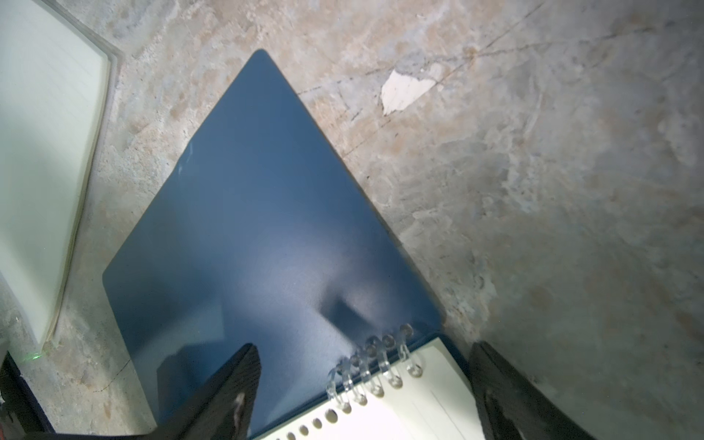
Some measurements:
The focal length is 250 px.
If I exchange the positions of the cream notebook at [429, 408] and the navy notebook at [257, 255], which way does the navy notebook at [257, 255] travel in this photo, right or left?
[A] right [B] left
[A]
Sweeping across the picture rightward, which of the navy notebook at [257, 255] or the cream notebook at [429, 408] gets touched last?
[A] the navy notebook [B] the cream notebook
[B]
